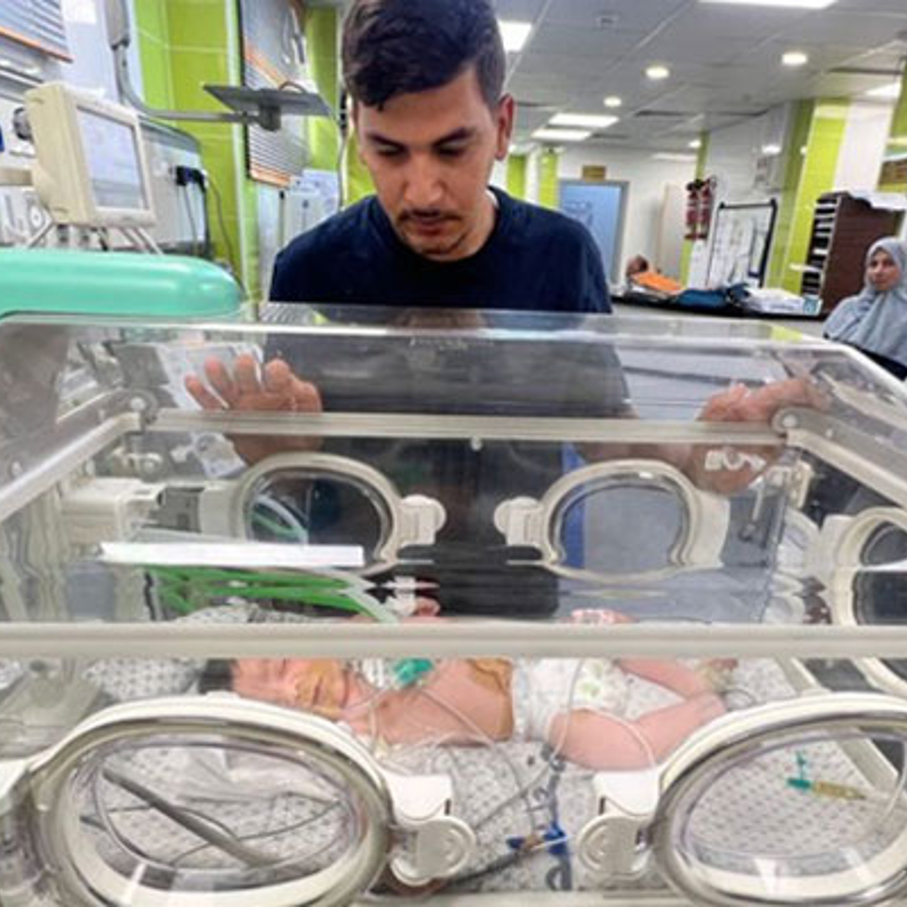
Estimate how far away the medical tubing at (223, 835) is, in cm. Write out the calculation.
Opposite edges: (146, 797), (273, 865)
Real size ~ 12.1 cm
Size in the image = sqrt((273 - 146)**2 + (865 - 797)**2) = 144 px
Focal length ~ 670 px
Depth = focal length * real size / size in the image = 670 * 12.1 / 144 = 56.3 cm
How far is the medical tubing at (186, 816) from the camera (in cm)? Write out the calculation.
Opposite edges: (104, 770), (268, 865)
Real size ~ 15.6 cm
Size in the image = sqrt((268 - 104)**2 + (865 - 770)**2) = 190 px
Depth = focal length * real size / size in the image = 670 * 15.6 / 190 = 55.0 cm
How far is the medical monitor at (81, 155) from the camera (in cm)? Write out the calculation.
Opposite edges: (79, 86), (79, 226)
Real size ~ 18.6 cm
Size in the image = 226 - 86 = 140 px
Depth = focal length * real size / size in the image = 670 * 18.6 / 140 = 89.0 cm
